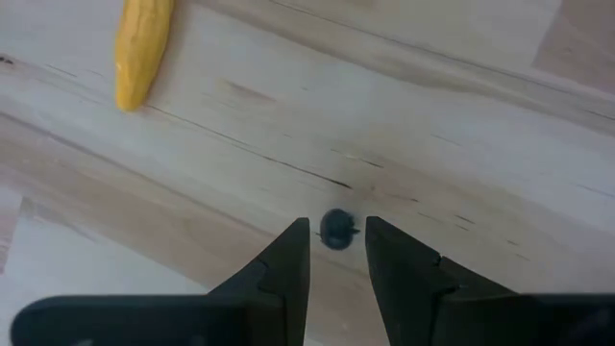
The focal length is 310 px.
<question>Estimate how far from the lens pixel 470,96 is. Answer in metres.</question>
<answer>0.113 m</answer>
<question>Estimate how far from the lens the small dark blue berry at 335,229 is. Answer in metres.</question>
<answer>0.121 m</answer>
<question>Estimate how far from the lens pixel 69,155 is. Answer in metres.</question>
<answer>0.145 m</answer>
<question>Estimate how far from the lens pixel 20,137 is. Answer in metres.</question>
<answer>0.149 m</answer>
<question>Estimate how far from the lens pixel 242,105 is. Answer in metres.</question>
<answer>0.128 m</answer>
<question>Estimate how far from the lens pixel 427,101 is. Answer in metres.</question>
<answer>0.116 m</answer>
